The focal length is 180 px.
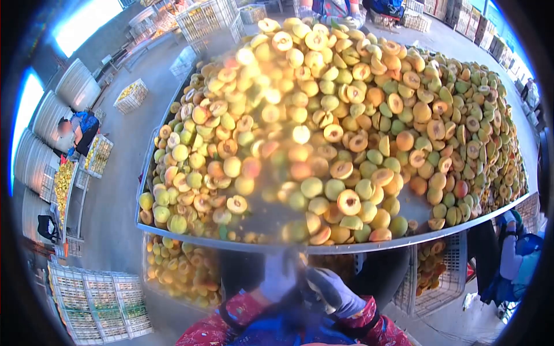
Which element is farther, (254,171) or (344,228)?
(254,171)

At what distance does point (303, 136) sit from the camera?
1.742 ft

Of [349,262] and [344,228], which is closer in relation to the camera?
[344,228]

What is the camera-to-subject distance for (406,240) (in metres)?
0.372

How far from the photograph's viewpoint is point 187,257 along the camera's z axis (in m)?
0.600

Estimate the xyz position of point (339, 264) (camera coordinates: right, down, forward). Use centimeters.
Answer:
(21.6, 34.0, 58.4)

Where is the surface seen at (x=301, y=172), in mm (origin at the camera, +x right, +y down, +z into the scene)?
(52, -5, 493)

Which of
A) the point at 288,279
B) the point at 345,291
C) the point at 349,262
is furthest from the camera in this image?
the point at 349,262

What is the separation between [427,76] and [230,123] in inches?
27.80

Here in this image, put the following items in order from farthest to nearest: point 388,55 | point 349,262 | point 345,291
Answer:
point 349,262, point 388,55, point 345,291

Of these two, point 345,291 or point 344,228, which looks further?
point 344,228

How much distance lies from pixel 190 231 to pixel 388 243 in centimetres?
60.3

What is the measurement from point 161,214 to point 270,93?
0.543 metres

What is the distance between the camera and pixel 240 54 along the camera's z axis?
44.0cm

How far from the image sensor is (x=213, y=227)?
51.4 centimetres

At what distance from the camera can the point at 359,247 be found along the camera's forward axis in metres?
0.387

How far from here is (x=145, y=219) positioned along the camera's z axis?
54.3 centimetres

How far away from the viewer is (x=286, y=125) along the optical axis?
555mm

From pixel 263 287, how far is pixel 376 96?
0.629 meters

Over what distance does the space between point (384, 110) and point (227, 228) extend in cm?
63.9

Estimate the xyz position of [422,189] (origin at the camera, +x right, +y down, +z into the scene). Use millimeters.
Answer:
(449, 50, 436)

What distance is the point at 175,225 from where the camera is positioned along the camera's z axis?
458mm

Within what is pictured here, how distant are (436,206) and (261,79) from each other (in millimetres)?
714
